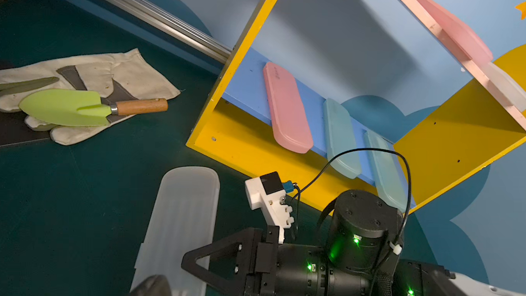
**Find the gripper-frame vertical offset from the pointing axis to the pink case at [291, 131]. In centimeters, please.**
10.7 centimeters down

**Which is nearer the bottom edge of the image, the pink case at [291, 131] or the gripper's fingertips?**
the gripper's fingertips

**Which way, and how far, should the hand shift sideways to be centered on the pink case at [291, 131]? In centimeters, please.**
1.1 centimeters to the left

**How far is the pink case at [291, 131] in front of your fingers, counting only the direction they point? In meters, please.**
0.322 meters

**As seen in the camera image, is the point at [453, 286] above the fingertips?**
no

